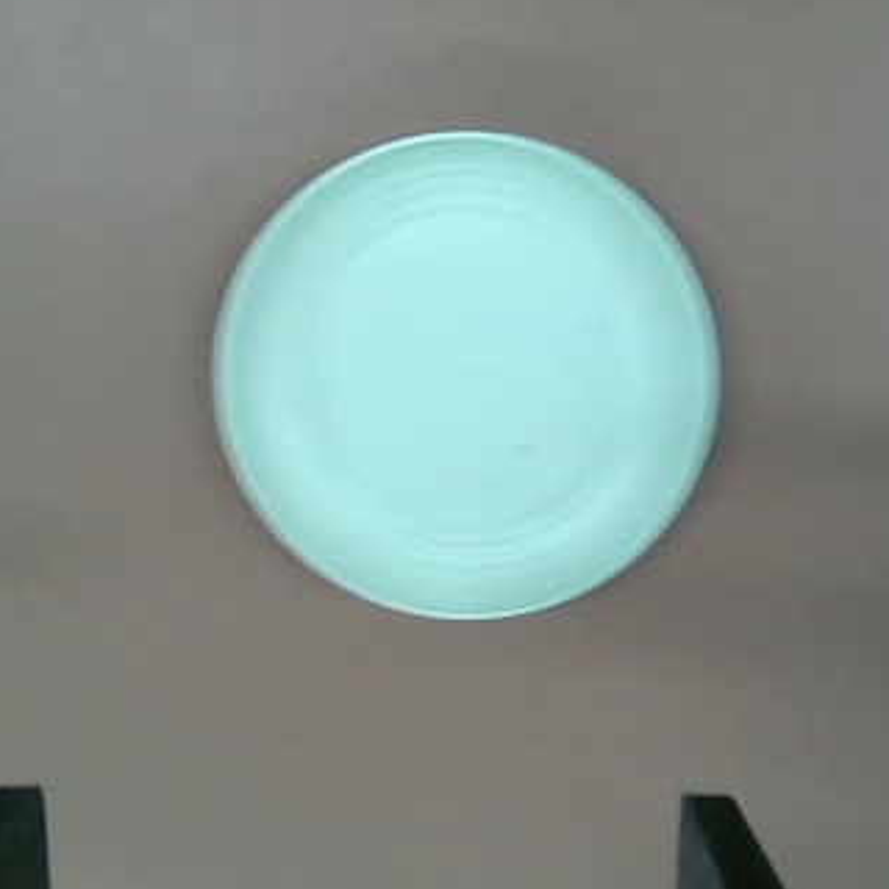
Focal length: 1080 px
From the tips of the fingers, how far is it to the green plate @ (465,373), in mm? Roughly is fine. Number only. 358
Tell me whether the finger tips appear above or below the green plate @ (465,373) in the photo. below
